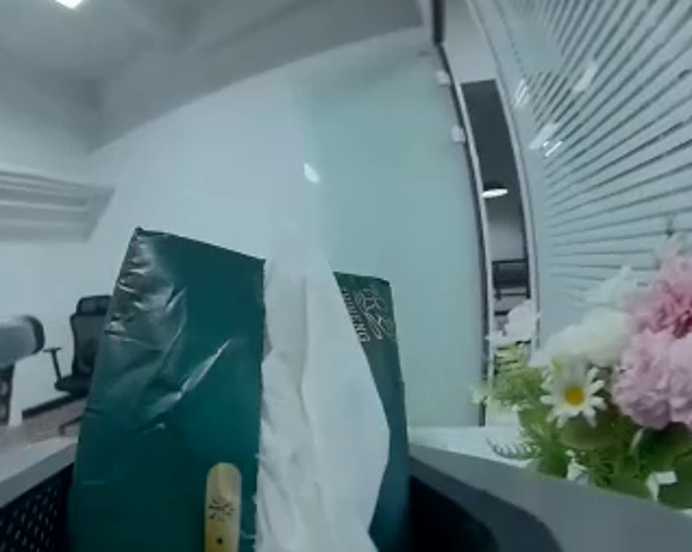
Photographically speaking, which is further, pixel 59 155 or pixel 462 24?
pixel 59 155

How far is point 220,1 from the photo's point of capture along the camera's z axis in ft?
6.861

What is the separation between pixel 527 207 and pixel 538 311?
0.900 ft

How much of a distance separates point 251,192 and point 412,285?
3.877 ft

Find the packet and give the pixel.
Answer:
(166, 527)

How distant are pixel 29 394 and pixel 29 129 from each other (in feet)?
8.037

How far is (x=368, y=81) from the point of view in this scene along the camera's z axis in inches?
74.22

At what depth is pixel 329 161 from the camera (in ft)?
6.469

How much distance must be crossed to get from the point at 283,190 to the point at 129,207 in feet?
4.898

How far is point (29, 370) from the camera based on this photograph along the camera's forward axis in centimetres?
189.2

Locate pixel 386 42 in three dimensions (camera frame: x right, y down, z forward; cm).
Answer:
(32.4, -141.3, 184.9)

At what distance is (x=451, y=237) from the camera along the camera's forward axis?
1855 millimetres

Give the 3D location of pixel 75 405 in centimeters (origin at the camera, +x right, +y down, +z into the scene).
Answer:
(-247.2, 128.4, 227.4)

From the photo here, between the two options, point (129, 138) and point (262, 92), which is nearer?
point (262, 92)

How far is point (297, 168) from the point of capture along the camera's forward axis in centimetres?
202.5

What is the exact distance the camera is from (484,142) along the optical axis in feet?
6.240

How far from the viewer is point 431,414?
1.929m
